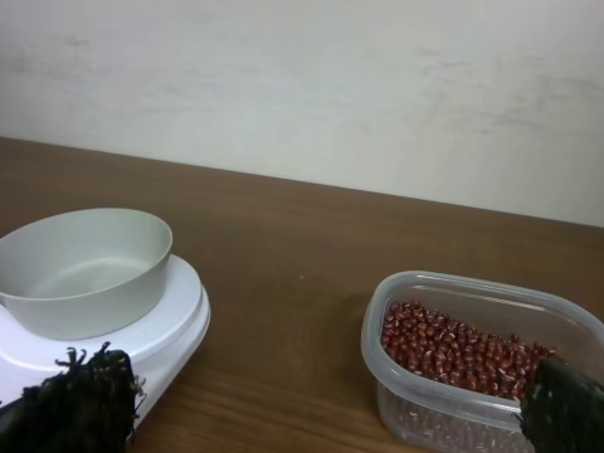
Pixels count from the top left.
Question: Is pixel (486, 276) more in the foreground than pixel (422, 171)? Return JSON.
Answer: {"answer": true}

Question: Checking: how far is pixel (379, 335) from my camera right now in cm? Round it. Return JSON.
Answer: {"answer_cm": 25}

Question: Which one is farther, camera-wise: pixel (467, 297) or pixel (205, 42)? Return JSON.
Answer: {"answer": "pixel (205, 42)"}

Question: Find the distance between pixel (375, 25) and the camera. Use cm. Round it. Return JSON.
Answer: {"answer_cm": 52}

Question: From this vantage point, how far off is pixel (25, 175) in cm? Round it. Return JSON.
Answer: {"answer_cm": 63}

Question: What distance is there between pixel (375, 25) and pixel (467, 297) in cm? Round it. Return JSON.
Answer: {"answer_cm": 38}

